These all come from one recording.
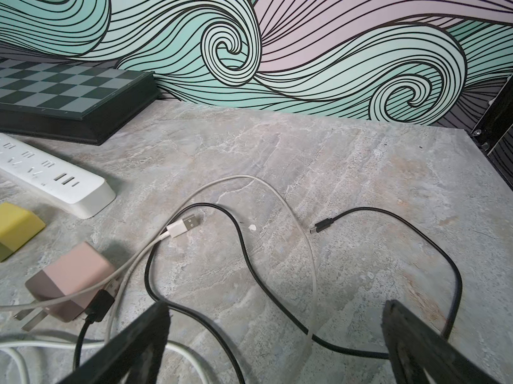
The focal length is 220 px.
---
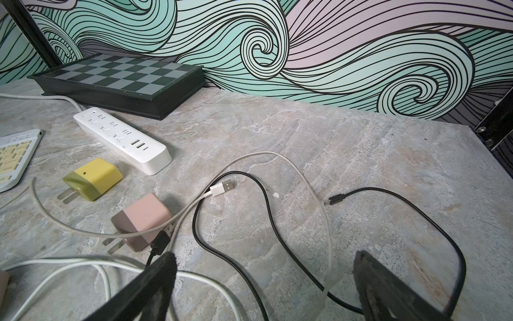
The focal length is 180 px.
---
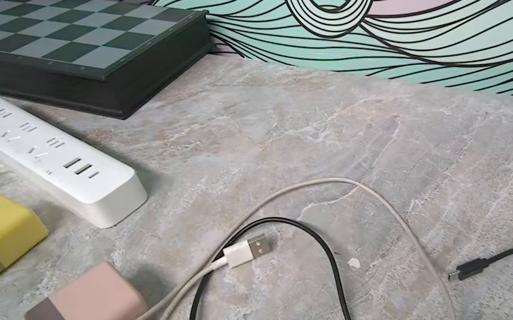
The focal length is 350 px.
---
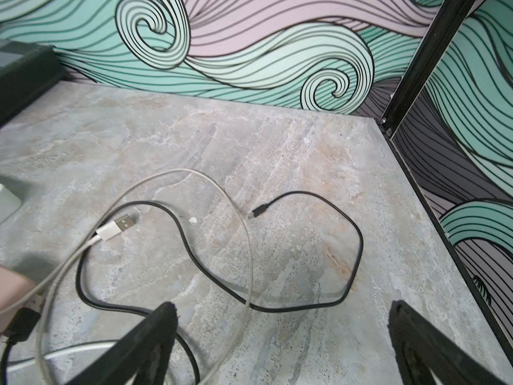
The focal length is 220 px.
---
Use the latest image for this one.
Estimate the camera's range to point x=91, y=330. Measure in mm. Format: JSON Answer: {"result_mm": 187}
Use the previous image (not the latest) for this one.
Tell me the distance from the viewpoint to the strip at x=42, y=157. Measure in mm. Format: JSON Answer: {"result_mm": 319}
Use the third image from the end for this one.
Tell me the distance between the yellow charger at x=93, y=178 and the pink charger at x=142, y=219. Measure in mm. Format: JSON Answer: {"result_mm": 107}
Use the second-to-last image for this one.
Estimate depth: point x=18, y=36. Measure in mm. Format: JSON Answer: {"result_mm": 476}
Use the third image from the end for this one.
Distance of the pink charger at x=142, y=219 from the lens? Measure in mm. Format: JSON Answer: {"result_mm": 189}
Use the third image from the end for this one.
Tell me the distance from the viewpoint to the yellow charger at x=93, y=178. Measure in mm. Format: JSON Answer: {"result_mm": 231}
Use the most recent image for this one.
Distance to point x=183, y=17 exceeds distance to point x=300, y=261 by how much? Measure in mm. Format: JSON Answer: {"result_mm": 139}
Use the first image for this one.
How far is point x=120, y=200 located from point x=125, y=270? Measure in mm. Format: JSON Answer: {"result_mm": 92}
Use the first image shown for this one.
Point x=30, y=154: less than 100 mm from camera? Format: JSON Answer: {"result": false}
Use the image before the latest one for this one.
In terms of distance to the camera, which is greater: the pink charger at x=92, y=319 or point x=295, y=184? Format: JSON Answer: {"result": "point x=295, y=184"}
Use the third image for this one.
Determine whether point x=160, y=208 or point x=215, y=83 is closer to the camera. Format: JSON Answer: {"result": "point x=160, y=208"}
